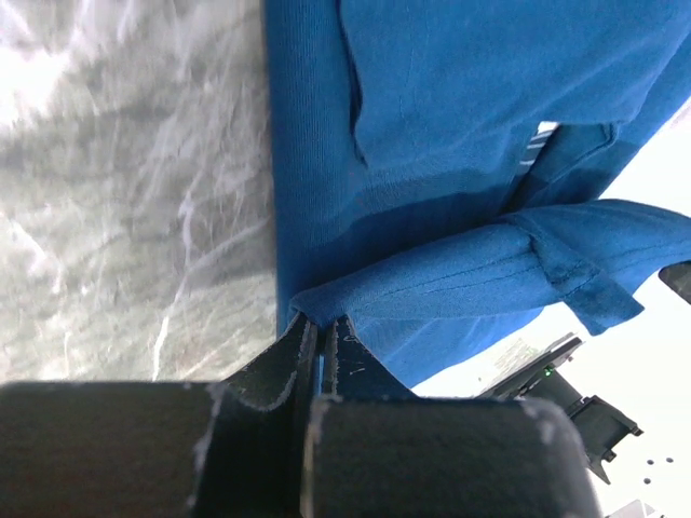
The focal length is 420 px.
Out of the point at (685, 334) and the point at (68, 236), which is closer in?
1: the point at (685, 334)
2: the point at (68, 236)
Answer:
2
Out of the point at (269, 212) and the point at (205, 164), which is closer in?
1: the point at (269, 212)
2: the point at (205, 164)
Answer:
2
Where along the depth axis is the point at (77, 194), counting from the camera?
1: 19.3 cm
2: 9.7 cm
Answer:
2
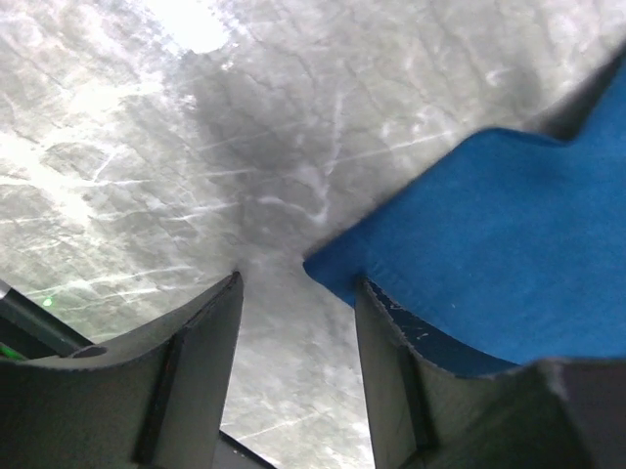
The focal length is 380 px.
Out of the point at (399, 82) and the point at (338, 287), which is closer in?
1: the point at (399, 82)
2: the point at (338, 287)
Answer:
1
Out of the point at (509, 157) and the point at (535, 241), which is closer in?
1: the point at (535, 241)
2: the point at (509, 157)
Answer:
2
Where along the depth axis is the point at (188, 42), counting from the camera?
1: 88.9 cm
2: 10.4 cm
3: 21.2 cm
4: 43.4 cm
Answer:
2
